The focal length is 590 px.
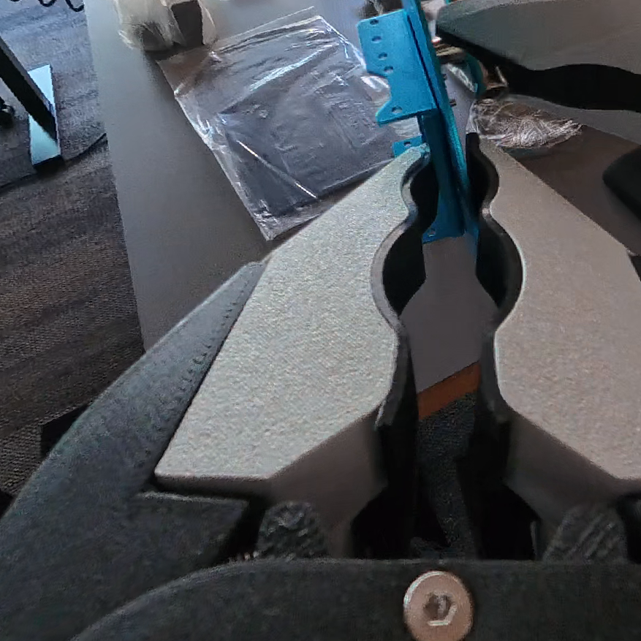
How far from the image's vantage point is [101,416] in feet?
0.272

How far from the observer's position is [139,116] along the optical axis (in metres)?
0.583

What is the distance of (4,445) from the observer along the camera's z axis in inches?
52.79

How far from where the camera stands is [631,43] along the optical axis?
10.3 cm

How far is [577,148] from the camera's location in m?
0.409

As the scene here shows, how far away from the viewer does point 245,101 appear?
549mm

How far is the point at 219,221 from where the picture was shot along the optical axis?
18.57 inches
